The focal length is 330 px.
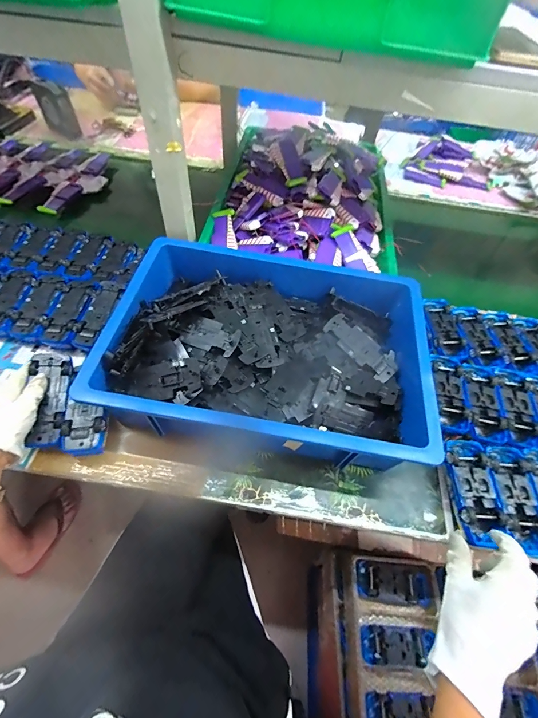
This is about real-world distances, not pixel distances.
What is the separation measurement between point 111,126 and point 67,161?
27.6cm

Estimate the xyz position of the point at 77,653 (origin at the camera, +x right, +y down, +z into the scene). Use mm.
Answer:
(-261, 401, 446)

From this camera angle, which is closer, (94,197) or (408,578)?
(408,578)

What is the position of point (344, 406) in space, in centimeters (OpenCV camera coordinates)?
(10.4, 6.4, 44.6)

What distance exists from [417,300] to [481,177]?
766 millimetres

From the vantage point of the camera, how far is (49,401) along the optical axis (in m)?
0.452

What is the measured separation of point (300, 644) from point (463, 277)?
1.499 metres

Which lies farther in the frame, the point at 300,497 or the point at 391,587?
the point at 391,587

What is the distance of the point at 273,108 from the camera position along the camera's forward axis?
3.661ft

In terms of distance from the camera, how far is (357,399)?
0.478m

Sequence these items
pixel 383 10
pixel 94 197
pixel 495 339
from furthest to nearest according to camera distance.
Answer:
pixel 94 197, pixel 495 339, pixel 383 10

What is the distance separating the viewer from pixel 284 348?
500 millimetres

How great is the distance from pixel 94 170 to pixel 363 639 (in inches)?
47.13

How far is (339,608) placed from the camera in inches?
24.50

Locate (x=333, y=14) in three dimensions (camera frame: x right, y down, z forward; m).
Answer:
(0.068, -0.365, 0.346)

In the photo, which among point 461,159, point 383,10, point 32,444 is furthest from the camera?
point 461,159

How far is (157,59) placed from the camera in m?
0.387

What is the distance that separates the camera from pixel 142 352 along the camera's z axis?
0.470 meters

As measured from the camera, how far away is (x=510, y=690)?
53.8 cm

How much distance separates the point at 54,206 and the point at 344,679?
1124mm

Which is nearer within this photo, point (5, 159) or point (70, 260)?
point (70, 260)

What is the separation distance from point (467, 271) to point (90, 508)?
5.907 ft

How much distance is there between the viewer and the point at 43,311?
0.546 metres
